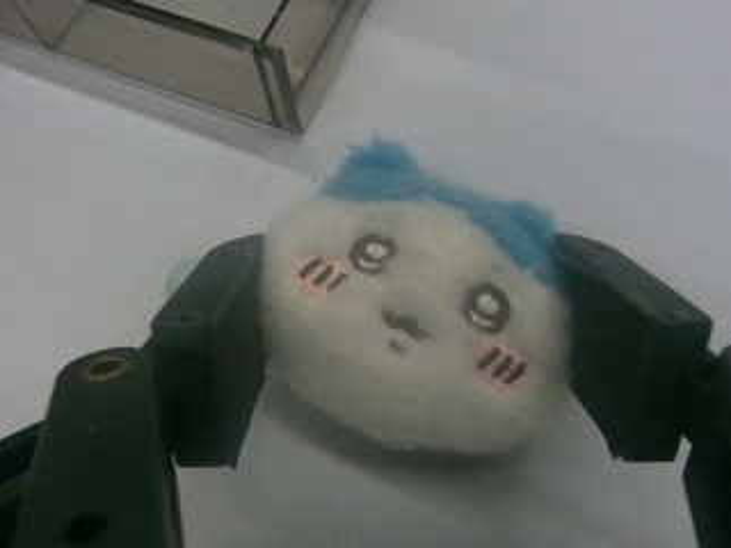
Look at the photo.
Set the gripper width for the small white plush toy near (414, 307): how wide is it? Approximately 5.3 cm.
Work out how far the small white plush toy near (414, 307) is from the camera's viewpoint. The small white plush toy near (414, 307) sits about 7.0 cm away.
